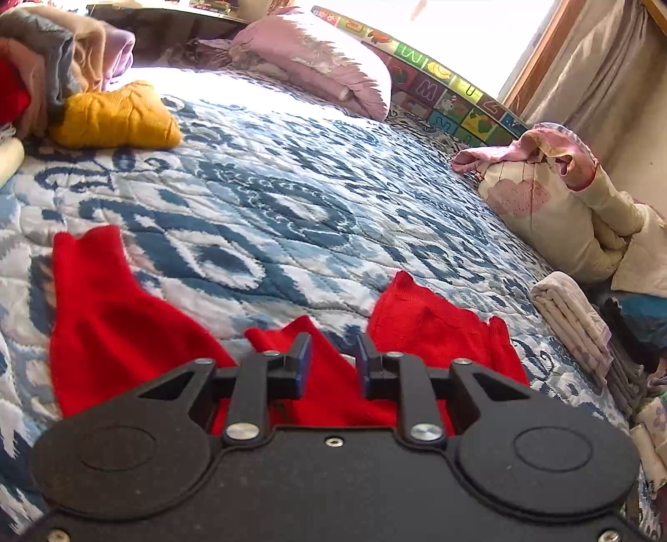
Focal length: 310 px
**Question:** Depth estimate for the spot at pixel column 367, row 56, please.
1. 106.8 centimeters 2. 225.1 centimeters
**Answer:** 1

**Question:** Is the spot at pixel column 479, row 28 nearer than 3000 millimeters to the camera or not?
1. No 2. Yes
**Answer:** 2

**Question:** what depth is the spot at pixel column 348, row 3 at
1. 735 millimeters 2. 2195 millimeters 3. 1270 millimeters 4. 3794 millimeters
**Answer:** 3

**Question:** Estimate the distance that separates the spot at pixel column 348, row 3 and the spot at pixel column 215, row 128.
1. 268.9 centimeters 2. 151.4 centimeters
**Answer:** 2

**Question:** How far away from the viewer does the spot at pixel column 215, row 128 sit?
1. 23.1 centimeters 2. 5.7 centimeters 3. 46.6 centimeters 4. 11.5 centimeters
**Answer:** 3

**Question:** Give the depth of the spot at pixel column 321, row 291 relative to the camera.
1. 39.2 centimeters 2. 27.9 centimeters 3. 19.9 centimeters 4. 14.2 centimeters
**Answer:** 2

